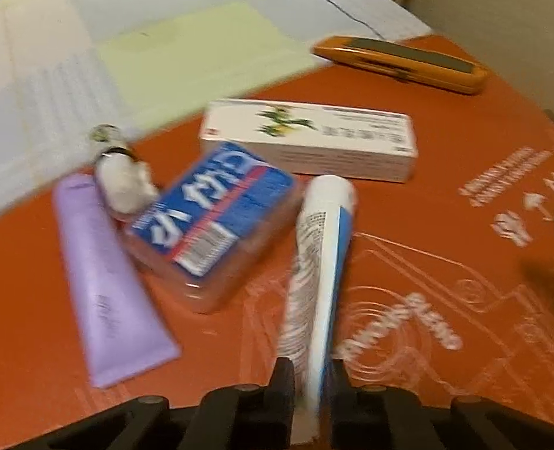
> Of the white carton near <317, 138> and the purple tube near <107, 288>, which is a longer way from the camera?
The white carton, I'd say.
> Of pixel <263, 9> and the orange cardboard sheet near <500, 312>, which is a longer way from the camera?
Pixel <263, 9>, I'd say.
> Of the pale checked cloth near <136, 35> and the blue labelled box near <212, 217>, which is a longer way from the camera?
The pale checked cloth, I'd say.
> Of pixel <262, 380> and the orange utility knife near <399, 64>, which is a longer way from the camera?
The orange utility knife near <399, 64>, I'd say.
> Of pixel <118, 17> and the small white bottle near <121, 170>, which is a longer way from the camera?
Pixel <118, 17>, I'd say.
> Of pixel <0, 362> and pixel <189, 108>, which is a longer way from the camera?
Pixel <189, 108>, I'd say.
